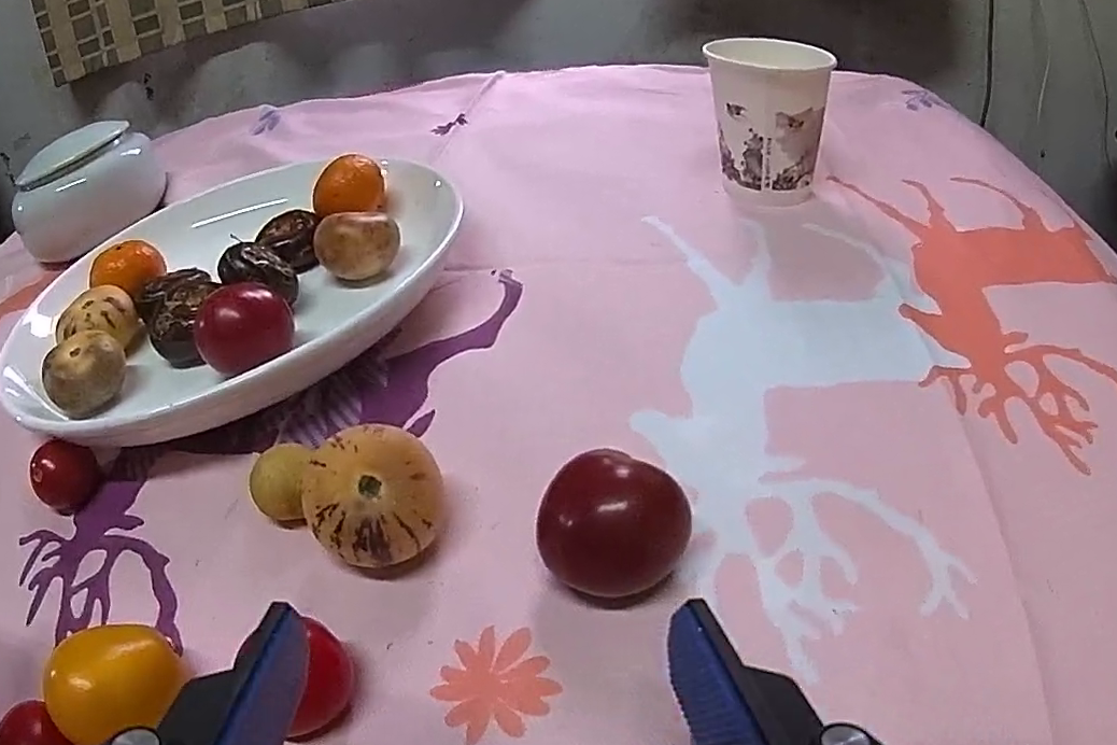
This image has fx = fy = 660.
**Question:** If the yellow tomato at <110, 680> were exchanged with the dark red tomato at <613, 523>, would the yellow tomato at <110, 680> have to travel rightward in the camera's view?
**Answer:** Yes.

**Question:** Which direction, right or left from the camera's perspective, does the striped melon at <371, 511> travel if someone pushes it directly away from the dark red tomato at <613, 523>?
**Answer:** Left.

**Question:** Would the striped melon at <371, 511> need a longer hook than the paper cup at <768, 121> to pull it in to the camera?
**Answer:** No.

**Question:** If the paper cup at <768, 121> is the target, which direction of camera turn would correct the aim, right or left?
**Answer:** Right.

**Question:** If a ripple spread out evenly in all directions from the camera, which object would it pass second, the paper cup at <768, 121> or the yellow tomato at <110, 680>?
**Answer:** The paper cup.

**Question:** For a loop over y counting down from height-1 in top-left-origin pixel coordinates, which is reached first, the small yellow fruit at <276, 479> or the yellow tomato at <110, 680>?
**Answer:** The yellow tomato.

